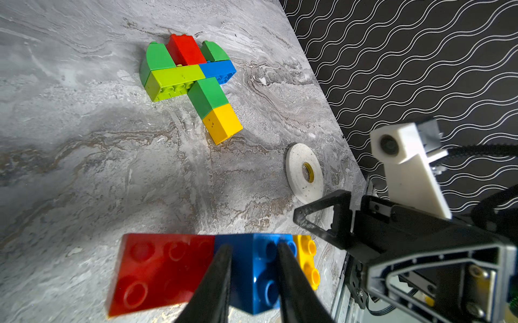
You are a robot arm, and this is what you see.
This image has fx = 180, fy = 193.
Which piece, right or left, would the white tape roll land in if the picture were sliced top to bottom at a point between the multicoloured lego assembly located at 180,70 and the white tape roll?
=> right
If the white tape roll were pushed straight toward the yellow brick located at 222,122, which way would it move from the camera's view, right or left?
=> left
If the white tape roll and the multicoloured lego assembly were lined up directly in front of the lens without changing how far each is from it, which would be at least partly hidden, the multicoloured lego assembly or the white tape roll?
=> the white tape roll
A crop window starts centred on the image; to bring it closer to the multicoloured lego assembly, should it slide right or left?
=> left
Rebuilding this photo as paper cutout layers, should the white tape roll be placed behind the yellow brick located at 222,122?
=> yes
